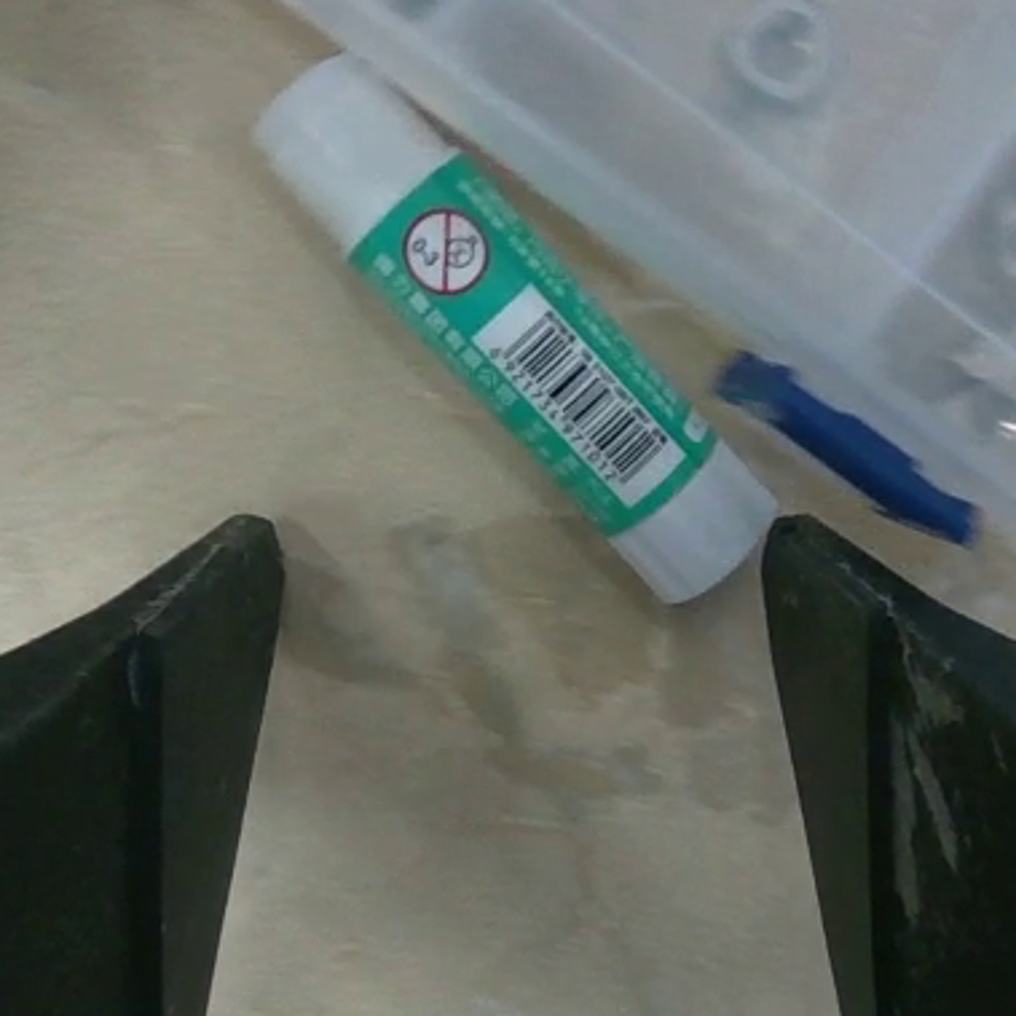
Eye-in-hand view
[request] Determine whether the glue stick is narrower than 7mm. Reply YES or NO.
[reply] NO
[request] Range to the glue stick (millimetres)? Tell me briefly.
[reply] Approximately 136mm.
[request] What is the length of the glue stick at its widest or tallest, whichever is longer (millimetres)? Tell me briefly.
[reply] Roughly 79mm.
